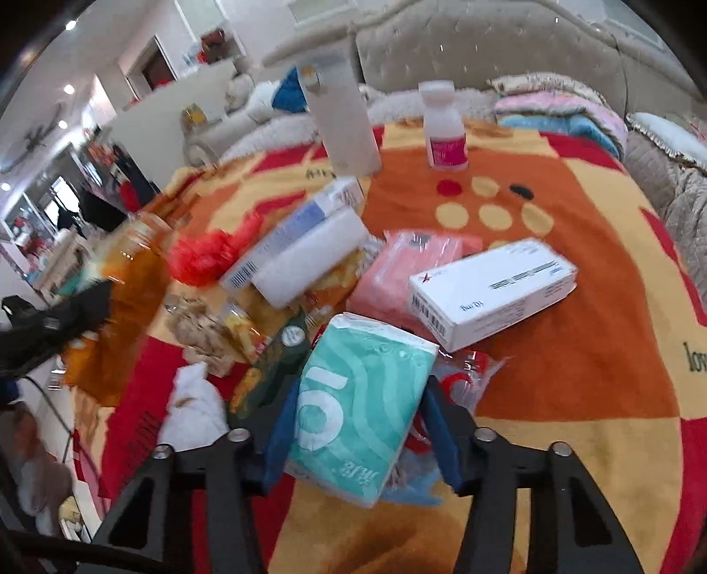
**Question:** Let me know the depth of the spot at pixel (x=165, y=451). Measure in metres. A rough figure will do. Tell me briefly.
**Answer:** About 0.06 metres from the camera.

**Question:** Which object lies further away from the lens, the spot at pixel (x=351, y=527) or the spot at pixel (x=282, y=460)? Tell me briefly.
**Answer:** The more distant is the spot at pixel (x=351, y=527).

**Question:** Of the spot at pixel (x=323, y=447) and the spot at pixel (x=487, y=159), is the latter farther from the camera?
**Answer:** Yes

**Question:** please estimate depth for the spot at pixel (x=352, y=541)
Measure in metres. A rough figure will do. Tell me briefly.
**Answer:** It's about 0.11 metres away.

**Question:** Where along the depth axis is the spot at pixel (x=256, y=445), counting from the camera, in metres? A rough figure will do. Tell me briefly.
**Answer:** Estimated at 0.07 metres.

**Question:** I want to know how far the spot at pixel (x=487, y=159) is from the spot at pixel (x=323, y=447). Measure in metres. A rough figure will do. Tell me briefly.
**Answer:** About 0.35 metres, straight-line.

